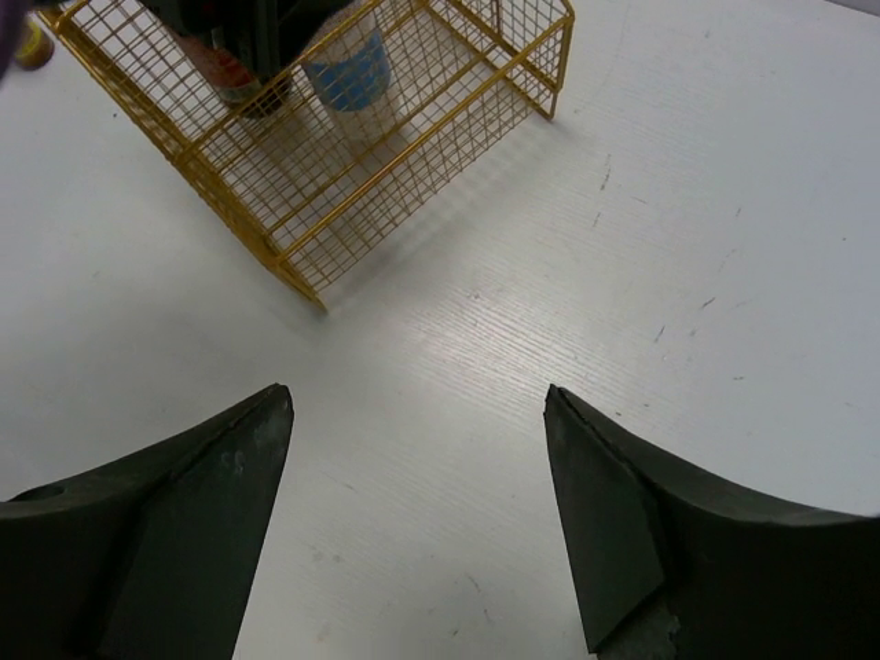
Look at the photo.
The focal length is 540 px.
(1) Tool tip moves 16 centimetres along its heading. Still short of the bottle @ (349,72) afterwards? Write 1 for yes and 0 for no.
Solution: 1
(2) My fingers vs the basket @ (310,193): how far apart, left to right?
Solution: Left by 10.9 centimetres.
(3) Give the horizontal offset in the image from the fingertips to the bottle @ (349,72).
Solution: Left by 5.6 centimetres.
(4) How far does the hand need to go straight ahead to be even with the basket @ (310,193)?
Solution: 30.9 centimetres.
